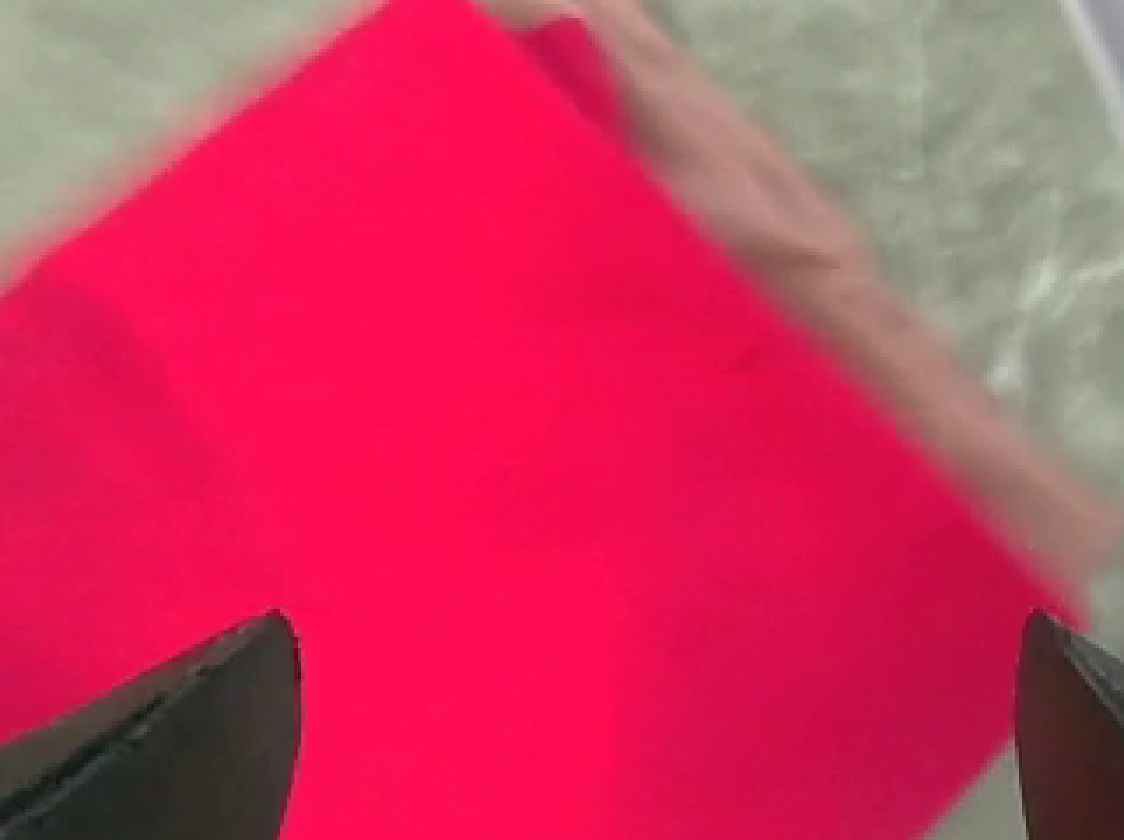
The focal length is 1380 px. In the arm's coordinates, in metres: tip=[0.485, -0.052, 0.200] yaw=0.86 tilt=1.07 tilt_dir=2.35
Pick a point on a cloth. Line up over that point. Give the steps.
Cloth: pixel (404, 372)
Spot straight below the gripper: (571, 701)
Error right in the picture ≈ -0.039 m
Error up in the picture ≈ 0.072 m
Picture right, in the arm's axes = (cos(yaw), sin(yaw)) = (cos(0.86), sin(0.86)) = (0.652, 0.758)
Picture up, in the arm's axes = (-sin(yaw), cos(yaw)) = (-0.758, 0.652)
Move = error right × picture right + error up × picture up = -0.039 × (0.652, 0.758) + 0.072 × (-0.758, 0.652) = (-0.080, 0.017) m
Target = tip + move = (0.485, -0.052) + (-0.080, 0.017) = (0.405, -0.035) m
Length of the move = √((-0.080)² + 0.017²) = 0.082 m
Lined up to begin with (within 0.02 m)? 0.082 ≥ 0.02, so no
